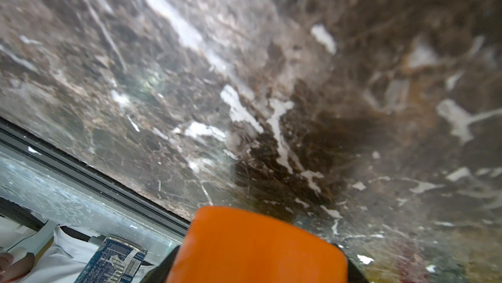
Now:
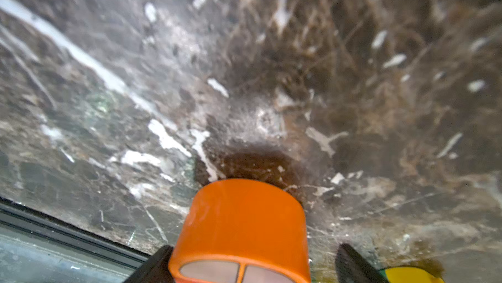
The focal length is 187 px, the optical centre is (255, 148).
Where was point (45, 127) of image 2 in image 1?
[115, 93]
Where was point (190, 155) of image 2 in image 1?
[262, 131]
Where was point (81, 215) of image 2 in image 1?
[141, 183]
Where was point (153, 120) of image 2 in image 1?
[227, 86]
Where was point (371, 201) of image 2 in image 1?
[498, 208]
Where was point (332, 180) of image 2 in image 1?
[448, 176]
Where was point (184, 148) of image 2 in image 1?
[256, 122]
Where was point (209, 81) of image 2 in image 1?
[314, 29]
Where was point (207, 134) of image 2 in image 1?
[290, 105]
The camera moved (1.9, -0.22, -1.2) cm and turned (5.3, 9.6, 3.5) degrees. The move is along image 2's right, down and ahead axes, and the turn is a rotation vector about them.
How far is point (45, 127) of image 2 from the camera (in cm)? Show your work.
In image 1: (115, 93)
Lens distortion: small
With the camera's turn undone = (115, 93) rotated by (-5.3, -9.6, -3.5) degrees = (60, 115)
Parallax in x = 60 − 45 = 15 px
Pixels from centre = 60 − 255 = -195 px
Depth = (focal length × move right − pixels from centre × move ahead) / parallax = (187 × 1.9 − (-195) × (-1.2)) / 15 = (355.3 − 234) / 15 = 121.3 / 15 = 8.1 cm
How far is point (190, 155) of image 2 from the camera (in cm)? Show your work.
In image 1: (262, 131)
Lens distortion: small
With the camera's turn undone = (262, 131) rotated by (-5.3, -9.6, -3.5) degrees = (230, 149)
Parallax in x = 230 − 190 = 40 px
Pixels from centre = 230 − 255 = -25 px
Depth = (focal length × move right − pixels from centre × move ahead) / parallax = (187 × 1.9 − (-25) × (-1.2)) / 40 = (355.3 − 30) / 40 = 325.3 / 40 = 8.1 cm
